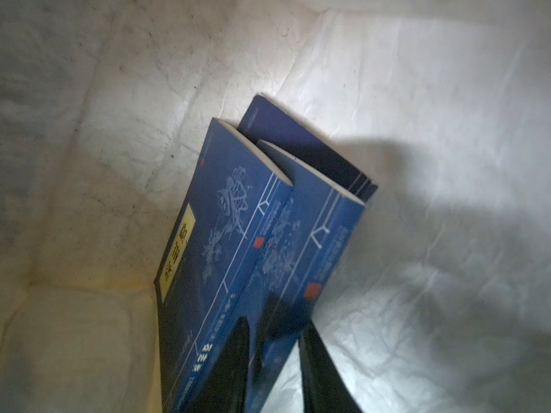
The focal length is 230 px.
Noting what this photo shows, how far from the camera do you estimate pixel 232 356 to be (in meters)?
0.073

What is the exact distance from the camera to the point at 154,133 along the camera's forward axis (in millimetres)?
174

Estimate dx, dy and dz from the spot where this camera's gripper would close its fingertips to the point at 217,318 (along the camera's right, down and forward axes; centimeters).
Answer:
(-3.0, 0.5, 2.4)

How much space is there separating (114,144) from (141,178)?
0.029 m

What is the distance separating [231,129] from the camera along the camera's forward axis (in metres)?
0.155

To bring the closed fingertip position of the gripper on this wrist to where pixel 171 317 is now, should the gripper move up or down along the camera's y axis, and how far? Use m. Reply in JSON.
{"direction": "down", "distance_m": 0.026}

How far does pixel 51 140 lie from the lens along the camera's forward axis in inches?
6.09

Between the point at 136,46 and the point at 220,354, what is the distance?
179 millimetres

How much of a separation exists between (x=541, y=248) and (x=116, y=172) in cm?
24.3

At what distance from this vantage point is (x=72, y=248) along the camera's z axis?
0.188 m

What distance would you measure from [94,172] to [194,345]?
13.8 cm

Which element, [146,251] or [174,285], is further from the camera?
[146,251]

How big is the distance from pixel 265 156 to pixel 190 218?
0.292ft

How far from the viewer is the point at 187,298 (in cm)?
15.4

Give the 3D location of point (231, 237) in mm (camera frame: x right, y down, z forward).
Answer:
(-24, 15, 125)

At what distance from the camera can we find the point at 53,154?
6.25 inches

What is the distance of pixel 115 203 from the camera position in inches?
7.35

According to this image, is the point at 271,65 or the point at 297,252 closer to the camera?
the point at 297,252

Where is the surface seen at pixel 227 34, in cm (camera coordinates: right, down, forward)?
(-3.4, -11.3, 16.0)

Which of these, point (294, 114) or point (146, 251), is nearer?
point (294, 114)

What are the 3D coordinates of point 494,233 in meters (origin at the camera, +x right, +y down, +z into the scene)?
(0.087, 0.010, 0.092)

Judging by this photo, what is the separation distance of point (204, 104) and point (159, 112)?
32 millimetres

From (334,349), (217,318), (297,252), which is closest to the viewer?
(297,252)

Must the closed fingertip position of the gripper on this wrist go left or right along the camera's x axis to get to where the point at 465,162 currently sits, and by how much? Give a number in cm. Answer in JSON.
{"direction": "right", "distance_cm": 7.6}

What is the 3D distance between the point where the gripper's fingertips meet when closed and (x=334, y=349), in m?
0.078

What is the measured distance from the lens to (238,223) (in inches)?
4.83

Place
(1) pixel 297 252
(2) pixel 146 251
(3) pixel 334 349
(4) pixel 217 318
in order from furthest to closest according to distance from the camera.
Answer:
(2) pixel 146 251 > (3) pixel 334 349 > (4) pixel 217 318 > (1) pixel 297 252
